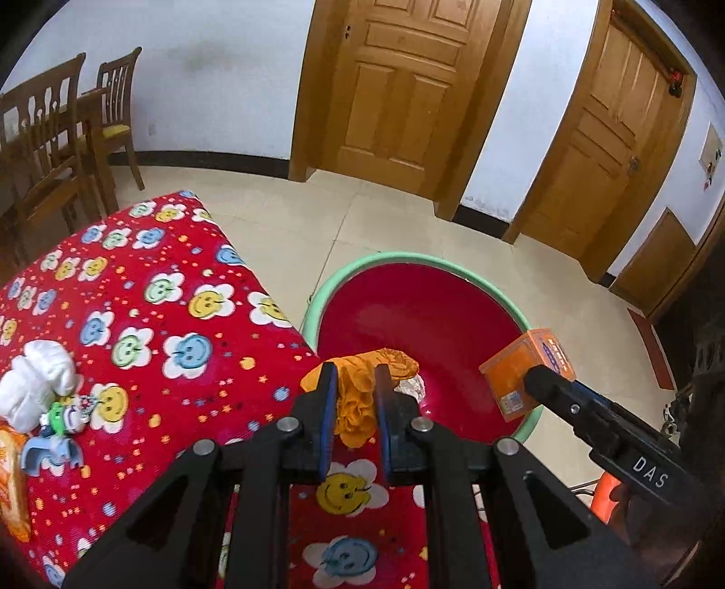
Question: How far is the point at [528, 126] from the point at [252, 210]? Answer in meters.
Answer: 1.453 m

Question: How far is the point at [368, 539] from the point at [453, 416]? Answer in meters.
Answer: 0.305 m

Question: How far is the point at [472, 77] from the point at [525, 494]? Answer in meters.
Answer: 1.691 m

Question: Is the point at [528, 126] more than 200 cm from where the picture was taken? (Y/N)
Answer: N

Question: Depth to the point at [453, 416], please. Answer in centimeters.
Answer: 37.5 cm

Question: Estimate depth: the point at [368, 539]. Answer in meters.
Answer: 0.106 m

